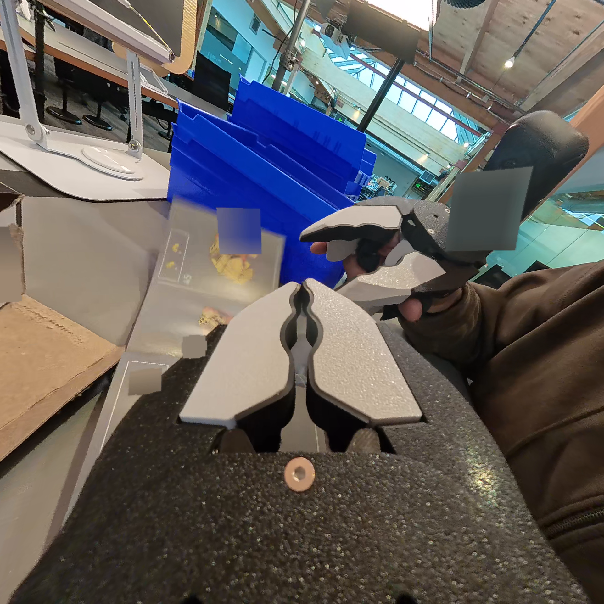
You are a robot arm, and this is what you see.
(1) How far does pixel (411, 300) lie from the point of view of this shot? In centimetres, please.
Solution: 18.8 centimetres
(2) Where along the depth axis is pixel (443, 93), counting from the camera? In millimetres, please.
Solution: 4987 millimetres
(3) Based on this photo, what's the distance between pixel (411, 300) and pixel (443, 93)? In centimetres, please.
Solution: 687.2 centimetres
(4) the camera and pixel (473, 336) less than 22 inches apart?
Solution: Yes
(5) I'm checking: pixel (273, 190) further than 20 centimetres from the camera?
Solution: Yes
